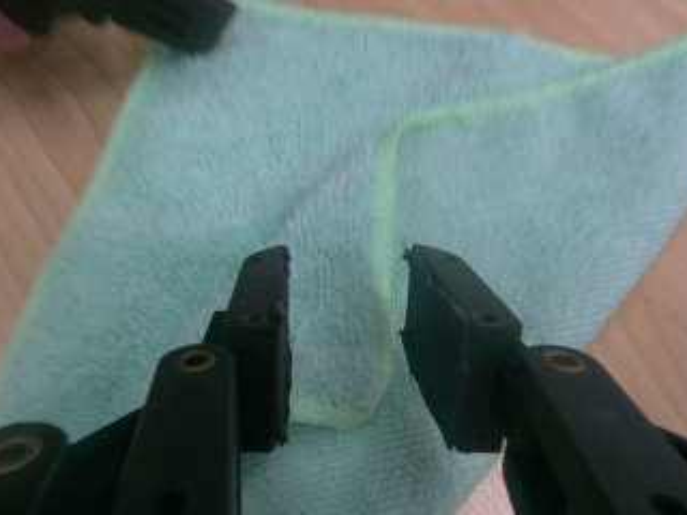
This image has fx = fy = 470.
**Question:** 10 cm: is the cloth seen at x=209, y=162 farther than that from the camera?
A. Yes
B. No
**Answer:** A. Yes

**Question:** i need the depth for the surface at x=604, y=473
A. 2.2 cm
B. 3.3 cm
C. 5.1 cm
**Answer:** C. 5.1 cm

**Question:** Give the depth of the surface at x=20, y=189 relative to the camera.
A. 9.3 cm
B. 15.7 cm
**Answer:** B. 15.7 cm

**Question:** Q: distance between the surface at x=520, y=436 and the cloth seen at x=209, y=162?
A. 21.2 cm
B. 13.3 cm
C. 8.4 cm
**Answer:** B. 13.3 cm

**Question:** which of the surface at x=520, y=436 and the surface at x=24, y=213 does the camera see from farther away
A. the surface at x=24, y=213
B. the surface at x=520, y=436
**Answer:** A. the surface at x=24, y=213

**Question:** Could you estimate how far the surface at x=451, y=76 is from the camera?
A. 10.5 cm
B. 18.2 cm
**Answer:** B. 18.2 cm

